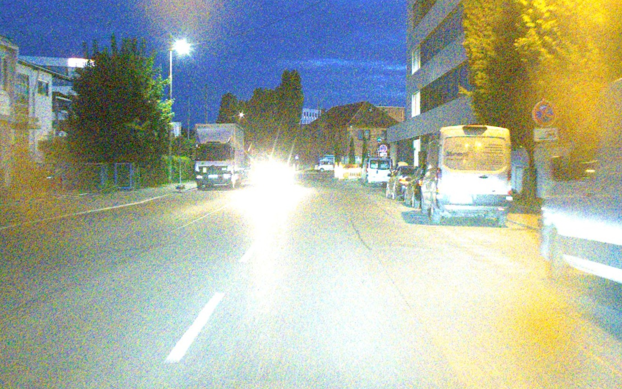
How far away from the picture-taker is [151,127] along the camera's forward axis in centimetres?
5004

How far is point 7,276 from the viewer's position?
11.0m

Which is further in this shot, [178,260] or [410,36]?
[410,36]

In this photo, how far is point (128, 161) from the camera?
1829 inches

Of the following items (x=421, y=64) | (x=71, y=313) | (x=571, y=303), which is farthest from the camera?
(x=421, y=64)

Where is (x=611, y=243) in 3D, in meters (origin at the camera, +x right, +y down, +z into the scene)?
(3.34, 0.52, 8.55)

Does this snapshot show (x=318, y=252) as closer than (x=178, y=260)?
No

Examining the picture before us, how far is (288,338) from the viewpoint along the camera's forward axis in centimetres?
700

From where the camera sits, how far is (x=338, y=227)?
18416 mm

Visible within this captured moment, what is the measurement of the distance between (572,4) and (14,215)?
55.4 feet

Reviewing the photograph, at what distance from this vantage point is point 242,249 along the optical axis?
541 inches

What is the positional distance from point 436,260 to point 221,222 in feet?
27.5

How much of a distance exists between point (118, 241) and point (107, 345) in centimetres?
929

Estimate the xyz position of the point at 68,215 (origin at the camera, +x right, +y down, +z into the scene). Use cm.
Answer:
(-746, 60, 2427)

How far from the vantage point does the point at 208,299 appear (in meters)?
8.75

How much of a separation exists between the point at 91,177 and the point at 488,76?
89.8ft

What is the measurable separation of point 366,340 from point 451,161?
1366 cm

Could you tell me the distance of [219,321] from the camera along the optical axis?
298 inches

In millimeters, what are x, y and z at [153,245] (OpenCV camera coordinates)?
(-2927, 897, 14671)

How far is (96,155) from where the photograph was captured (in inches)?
1827

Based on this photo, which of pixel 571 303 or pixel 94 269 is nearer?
pixel 571 303

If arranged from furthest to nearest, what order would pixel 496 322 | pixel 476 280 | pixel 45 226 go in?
pixel 45 226 → pixel 476 280 → pixel 496 322

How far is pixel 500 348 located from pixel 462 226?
527 inches
